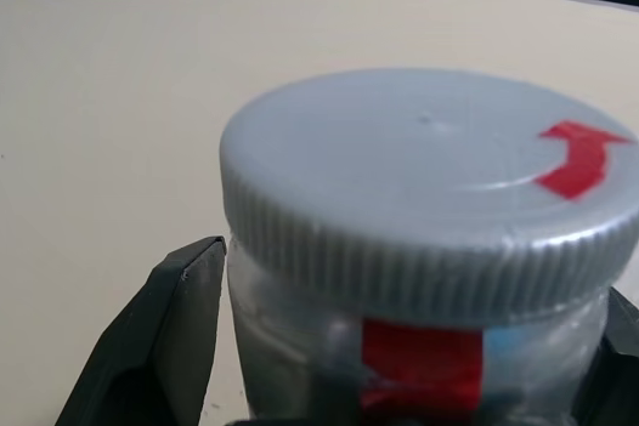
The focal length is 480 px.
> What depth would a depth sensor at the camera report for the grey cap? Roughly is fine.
2 inches
